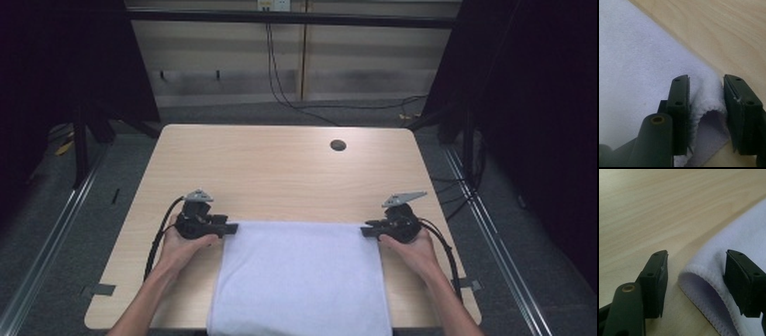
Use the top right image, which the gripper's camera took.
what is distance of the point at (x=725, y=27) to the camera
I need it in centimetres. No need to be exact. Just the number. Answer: 16
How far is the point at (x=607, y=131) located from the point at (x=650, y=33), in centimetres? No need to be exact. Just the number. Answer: 9
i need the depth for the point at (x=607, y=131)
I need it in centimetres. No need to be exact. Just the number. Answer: 13
